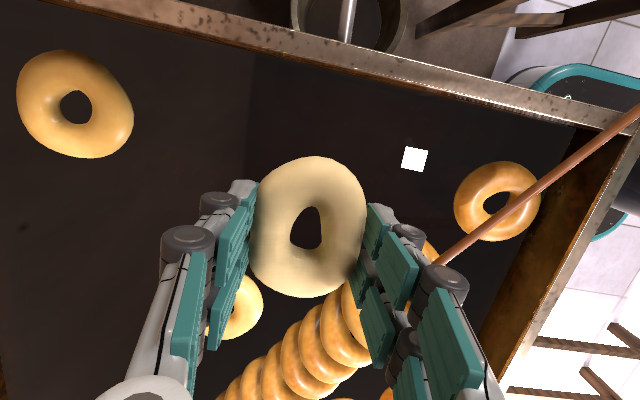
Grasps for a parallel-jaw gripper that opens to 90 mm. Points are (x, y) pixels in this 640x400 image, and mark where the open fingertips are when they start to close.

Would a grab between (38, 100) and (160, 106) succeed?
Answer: No

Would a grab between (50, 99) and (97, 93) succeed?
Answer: No

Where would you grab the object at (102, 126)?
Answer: [[55, 41], [97, 164]]

